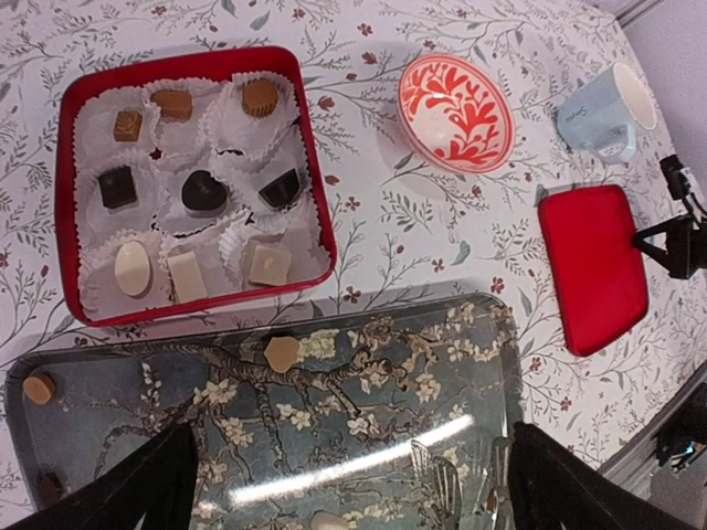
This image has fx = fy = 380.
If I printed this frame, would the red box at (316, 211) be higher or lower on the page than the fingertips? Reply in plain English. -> In the frame, the red box at (316, 211) appears higher than the fingertips.
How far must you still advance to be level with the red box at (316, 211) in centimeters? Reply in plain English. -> 19.6 centimeters in the pointing direction.
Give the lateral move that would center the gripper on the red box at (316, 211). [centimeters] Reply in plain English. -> About 2.6 centimeters left.
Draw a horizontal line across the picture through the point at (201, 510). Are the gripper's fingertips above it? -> Yes.
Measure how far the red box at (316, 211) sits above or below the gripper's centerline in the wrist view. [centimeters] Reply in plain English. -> Roughly 0.2 centimeters up.
